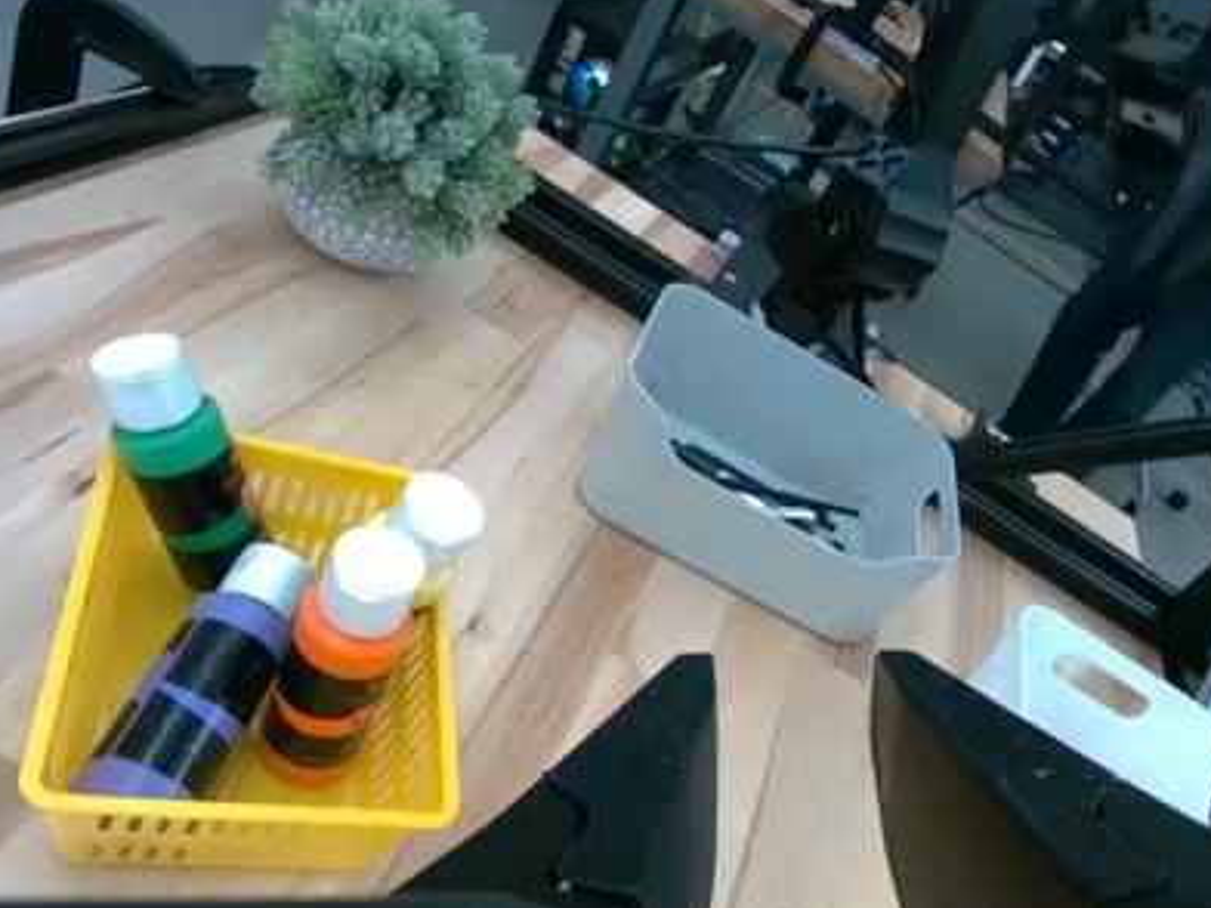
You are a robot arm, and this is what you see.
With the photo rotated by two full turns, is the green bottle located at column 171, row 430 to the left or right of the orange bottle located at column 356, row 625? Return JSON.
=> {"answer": "left"}
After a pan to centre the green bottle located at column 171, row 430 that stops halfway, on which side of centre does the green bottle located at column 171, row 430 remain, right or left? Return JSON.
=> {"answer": "left"}
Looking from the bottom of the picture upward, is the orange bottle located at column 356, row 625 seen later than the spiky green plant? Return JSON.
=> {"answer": "no"}
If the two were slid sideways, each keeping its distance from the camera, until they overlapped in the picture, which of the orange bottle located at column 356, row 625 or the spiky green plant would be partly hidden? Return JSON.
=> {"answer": "the spiky green plant"}
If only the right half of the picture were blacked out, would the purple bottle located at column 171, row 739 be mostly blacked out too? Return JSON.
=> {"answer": "no"}
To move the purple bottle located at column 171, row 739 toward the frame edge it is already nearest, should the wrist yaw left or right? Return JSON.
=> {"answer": "right"}
